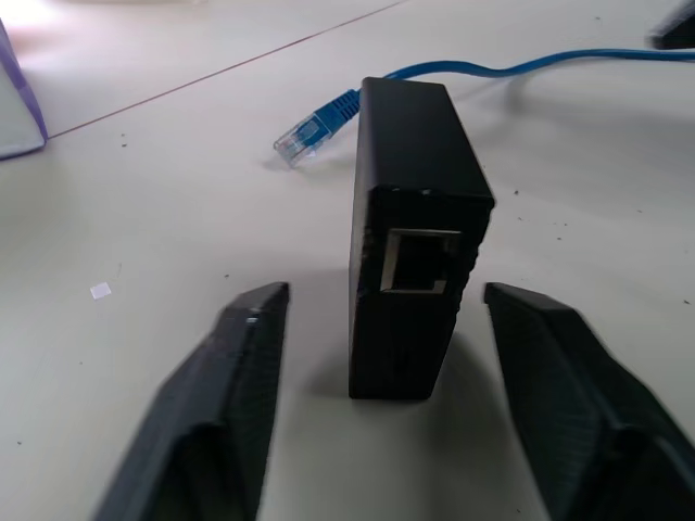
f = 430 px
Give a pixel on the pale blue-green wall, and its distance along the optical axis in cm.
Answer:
Pale blue-green wall not found
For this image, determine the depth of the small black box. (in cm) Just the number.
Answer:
7.5
